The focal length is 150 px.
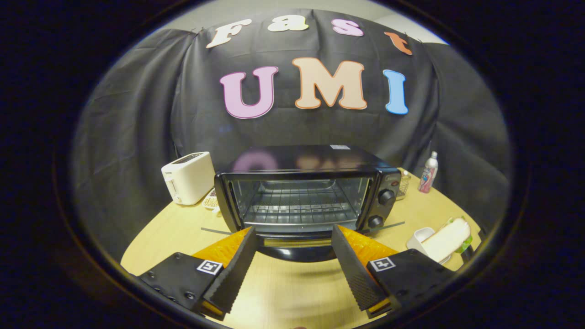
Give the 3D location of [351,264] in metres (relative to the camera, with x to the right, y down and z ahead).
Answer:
(0.038, 0.073, 0.077)

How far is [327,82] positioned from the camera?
1.842ft

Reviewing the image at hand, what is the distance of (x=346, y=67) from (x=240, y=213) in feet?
2.597

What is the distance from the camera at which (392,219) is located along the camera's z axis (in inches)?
13.31

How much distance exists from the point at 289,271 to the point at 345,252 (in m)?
0.194

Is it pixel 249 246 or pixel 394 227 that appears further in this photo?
pixel 394 227

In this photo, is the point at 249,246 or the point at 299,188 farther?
the point at 299,188

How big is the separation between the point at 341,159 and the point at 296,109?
0.458 metres

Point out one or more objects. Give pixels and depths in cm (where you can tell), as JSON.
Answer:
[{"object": "black toaster oven", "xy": [301, 192], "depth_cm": 40.8}, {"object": "round wooden table", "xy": [160, 237]}, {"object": "white dish", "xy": [418, 237]}, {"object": "white slot toaster", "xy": [189, 176], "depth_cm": 38.9}, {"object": "wire holder", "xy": [403, 185]}, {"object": "pale sandwich", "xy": [447, 238]}]

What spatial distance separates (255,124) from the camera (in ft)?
2.128

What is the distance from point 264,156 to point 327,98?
49.7 centimetres

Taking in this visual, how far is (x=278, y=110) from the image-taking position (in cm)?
62.1

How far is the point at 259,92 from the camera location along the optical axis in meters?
0.582

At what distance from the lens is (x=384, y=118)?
645mm

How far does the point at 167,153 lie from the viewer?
668mm

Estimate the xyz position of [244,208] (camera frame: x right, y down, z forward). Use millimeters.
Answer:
(-105, 89, 286)

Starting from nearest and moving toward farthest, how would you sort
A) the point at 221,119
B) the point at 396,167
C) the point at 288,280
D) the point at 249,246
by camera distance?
the point at 249,246 < the point at 288,280 < the point at 221,119 < the point at 396,167

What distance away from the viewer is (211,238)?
28.2 centimetres
